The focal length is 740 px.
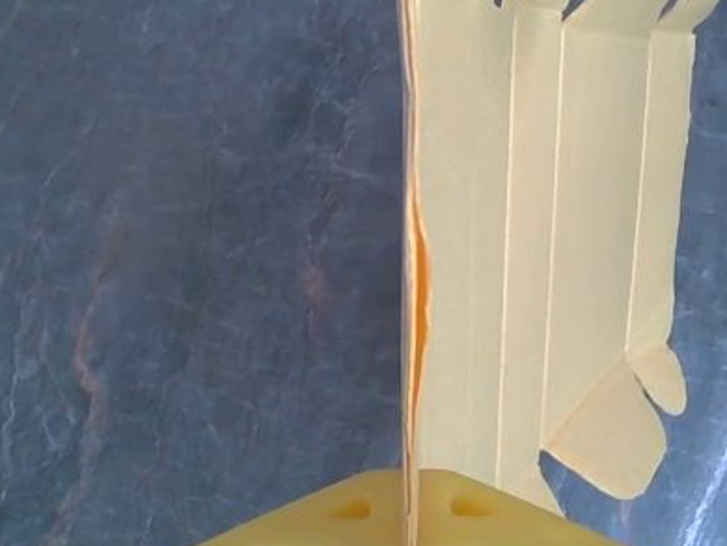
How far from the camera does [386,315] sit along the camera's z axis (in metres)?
0.360

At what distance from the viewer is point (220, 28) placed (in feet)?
1.281

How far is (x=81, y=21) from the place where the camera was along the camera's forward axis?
0.389 meters

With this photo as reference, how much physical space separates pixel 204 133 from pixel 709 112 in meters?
0.272

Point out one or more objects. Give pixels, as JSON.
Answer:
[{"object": "card", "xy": [547, 213]}]

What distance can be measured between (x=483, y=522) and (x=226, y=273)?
0.297m

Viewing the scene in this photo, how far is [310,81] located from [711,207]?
0.222 m

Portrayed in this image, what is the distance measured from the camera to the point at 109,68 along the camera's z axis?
38.4 centimetres

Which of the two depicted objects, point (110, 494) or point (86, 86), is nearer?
point (110, 494)

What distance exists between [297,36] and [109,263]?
0.153 metres

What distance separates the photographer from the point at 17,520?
1.105 ft

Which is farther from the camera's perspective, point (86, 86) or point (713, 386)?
point (86, 86)

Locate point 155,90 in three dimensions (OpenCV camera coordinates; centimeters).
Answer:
(-10.8, -9.5, 38.2)

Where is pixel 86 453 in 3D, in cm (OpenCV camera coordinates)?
(-12.6, 8.2, 34.3)

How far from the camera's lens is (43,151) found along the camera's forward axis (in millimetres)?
373

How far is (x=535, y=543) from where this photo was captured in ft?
0.238

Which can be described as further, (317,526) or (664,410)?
(664,410)

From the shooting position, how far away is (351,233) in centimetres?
36.8
